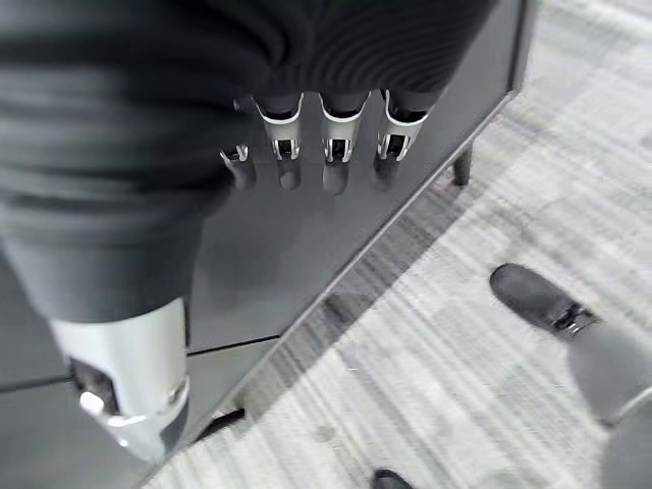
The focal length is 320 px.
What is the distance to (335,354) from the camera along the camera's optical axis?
0.62m

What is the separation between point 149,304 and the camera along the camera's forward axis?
6.7 cm

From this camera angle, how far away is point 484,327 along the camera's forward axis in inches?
20.29

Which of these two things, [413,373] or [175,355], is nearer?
[175,355]

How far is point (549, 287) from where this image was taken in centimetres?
47.6

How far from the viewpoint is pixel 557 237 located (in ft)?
1.62

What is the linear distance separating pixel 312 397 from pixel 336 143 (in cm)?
58.4

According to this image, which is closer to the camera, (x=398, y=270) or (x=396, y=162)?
(x=396, y=162)

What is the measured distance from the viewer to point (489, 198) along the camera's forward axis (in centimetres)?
54.4

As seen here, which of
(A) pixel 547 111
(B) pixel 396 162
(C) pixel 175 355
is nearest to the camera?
(C) pixel 175 355

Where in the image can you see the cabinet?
[307, 234]

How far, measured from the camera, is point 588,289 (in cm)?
46.6

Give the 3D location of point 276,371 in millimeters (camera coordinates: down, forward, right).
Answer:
(235, 677, -67)

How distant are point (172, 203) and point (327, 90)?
0.05 m

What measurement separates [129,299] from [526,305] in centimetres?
55.8

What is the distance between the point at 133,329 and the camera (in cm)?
6.6

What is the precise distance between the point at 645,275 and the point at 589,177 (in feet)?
0.52

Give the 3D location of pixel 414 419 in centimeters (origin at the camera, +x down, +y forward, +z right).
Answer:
(26.7, 54.0, 17.6)
